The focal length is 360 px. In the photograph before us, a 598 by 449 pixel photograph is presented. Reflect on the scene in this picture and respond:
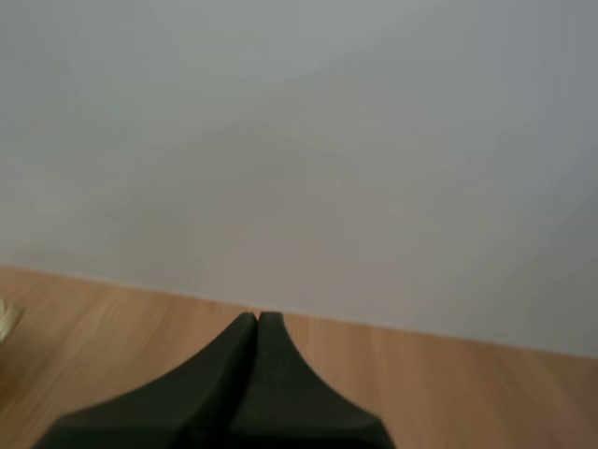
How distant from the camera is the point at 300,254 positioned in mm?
445

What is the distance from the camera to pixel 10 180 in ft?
1.400

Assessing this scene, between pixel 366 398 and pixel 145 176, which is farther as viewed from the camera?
pixel 145 176

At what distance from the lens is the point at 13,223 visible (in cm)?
45.6

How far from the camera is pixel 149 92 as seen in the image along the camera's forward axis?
366 mm

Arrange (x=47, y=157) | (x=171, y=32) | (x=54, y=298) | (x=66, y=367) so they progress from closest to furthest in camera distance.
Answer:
(x=171, y=32) < (x=66, y=367) < (x=47, y=157) < (x=54, y=298)

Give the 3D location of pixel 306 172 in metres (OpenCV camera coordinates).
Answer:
(0.005, -0.060, 0.395)

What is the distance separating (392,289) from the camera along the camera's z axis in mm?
460

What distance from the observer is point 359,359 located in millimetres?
433

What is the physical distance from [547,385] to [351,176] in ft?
1.157

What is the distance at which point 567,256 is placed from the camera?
1.379ft

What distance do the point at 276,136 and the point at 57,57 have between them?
0.753ft

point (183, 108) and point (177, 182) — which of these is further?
point (177, 182)

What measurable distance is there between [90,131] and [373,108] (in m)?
0.303

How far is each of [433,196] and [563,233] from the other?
15.8 cm

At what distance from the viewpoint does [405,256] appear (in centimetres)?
43.6

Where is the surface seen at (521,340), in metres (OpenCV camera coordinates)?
(0.299, 0.152, 0.486)

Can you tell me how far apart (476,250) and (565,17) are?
23.9 cm

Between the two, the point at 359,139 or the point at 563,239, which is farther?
the point at 563,239

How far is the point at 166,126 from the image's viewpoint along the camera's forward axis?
382 mm

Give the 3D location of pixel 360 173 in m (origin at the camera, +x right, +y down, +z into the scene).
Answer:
(0.064, -0.059, 0.391)

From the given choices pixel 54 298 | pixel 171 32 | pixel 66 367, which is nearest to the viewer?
pixel 171 32

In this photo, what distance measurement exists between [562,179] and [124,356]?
0.505m
